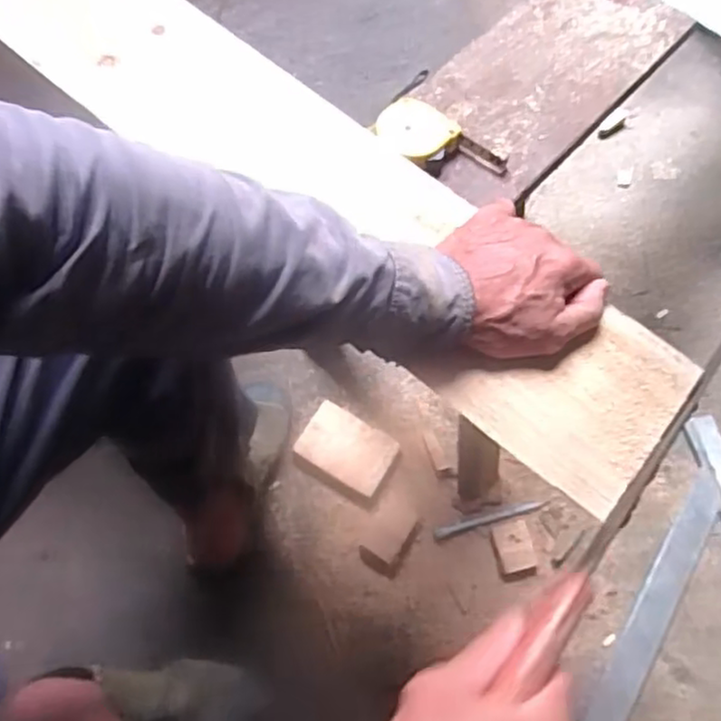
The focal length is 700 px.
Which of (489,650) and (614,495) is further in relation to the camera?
(614,495)

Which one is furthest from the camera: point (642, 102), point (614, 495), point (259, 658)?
point (642, 102)

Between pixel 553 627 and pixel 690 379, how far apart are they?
0.199 metres

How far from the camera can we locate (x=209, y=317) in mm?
343

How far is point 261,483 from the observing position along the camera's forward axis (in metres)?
0.869

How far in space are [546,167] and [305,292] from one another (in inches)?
11.59

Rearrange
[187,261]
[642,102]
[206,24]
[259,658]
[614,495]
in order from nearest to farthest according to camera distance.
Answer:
[187,261]
[614,495]
[206,24]
[259,658]
[642,102]

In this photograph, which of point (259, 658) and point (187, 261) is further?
point (259, 658)

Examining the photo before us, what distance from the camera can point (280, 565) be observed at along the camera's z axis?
87.6 centimetres

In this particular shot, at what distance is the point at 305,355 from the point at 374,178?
1.586ft

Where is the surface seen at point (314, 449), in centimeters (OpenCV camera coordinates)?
(-6.0, 11.5, 91.7)

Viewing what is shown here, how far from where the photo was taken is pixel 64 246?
0.286m

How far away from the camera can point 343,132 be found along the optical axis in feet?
1.762

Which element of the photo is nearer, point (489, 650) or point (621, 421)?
point (489, 650)

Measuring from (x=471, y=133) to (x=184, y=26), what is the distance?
25.0cm

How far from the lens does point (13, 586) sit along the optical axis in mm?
844

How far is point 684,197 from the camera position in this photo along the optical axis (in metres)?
1.104

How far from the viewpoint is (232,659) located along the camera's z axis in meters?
0.813

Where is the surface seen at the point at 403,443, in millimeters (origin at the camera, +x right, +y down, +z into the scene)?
(57, 110, 935)

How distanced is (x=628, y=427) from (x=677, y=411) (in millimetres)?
35

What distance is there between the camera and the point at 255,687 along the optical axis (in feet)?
2.600

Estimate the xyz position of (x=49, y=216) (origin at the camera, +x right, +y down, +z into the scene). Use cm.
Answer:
(-12.4, -5.8, 27.7)

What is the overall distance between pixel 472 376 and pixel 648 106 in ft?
3.235
